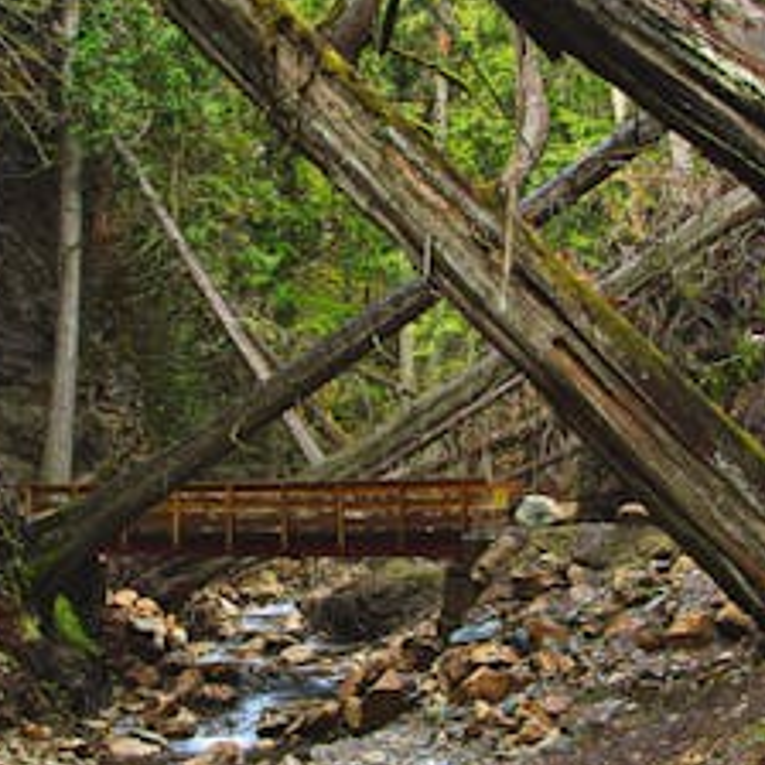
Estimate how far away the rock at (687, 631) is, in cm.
841.4
